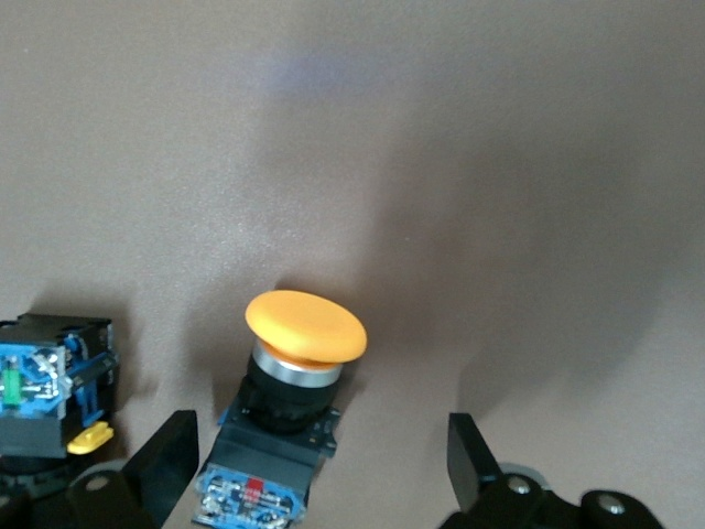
If you measured the orange-yellow button @ (304,325) with a tape, what would you get along its longest side in inches?
1.5 inches

